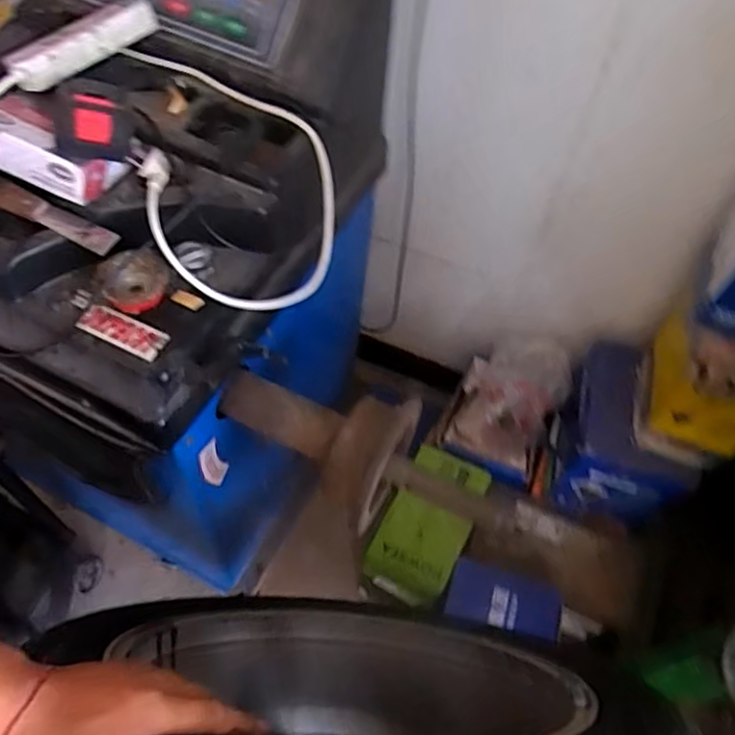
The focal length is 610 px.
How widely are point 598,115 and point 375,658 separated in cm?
85.0

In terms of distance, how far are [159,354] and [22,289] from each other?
0.583ft

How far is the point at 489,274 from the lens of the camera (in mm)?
1204

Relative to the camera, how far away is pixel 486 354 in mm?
1301

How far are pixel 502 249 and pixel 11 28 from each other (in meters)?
0.826

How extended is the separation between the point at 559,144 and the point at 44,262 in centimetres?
77.0

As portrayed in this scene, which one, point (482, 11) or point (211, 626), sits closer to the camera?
point (211, 626)

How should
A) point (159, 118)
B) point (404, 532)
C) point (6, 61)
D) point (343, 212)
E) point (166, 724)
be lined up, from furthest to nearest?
point (404, 532) > point (343, 212) > point (159, 118) > point (6, 61) > point (166, 724)

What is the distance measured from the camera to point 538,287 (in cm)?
117.8

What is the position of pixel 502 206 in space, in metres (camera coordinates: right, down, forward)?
(0.238, -0.284, 1.098)

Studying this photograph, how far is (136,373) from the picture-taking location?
2.070 ft

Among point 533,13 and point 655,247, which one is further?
point 655,247

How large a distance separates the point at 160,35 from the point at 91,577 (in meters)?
0.953

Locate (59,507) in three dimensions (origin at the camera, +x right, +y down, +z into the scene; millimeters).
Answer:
(-631, 287, 1222)

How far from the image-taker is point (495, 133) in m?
0.997

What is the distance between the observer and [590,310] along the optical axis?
3.805ft

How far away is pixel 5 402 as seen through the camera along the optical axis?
32.19 inches

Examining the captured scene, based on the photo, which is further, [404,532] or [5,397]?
[404,532]

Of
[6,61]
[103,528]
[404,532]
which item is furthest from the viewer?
[103,528]

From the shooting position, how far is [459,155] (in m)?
1.049

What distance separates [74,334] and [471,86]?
69.2 centimetres

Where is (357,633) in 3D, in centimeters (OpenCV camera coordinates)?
(-1.4, 37.9, 85.9)

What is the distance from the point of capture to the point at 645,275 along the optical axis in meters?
1.092
